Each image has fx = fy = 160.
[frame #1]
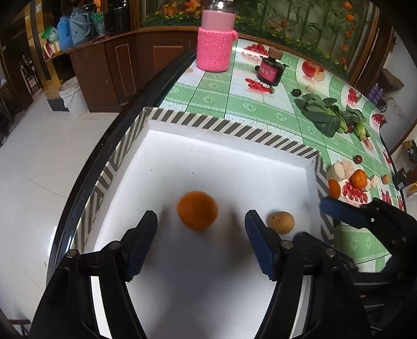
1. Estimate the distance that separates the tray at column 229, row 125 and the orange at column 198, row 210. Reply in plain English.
About 102 millimeters apart.
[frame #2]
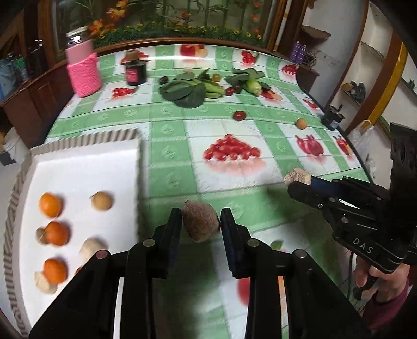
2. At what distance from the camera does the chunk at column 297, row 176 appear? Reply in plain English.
141 millimeters, roughly.
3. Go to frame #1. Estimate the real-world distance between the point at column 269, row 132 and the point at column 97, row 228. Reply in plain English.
Straight line: 204 millimeters.
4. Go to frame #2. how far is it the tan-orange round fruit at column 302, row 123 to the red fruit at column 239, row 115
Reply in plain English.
The distance is about 161 millimeters.
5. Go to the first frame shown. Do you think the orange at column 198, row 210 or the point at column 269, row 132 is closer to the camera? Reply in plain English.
The nearer one is the orange at column 198, row 210.
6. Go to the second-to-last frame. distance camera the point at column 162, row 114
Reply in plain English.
Maybe 176 millimeters.
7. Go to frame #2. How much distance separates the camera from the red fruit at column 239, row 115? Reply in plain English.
Approximately 278 millimeters.
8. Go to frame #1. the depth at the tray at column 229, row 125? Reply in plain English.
Roughly 173 millimeters from the viewpoint.
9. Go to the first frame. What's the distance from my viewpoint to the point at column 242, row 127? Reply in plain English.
Roughly 171 millimeters.
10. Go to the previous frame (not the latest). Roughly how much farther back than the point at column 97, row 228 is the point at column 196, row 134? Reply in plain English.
Looks like 70 millimeters.
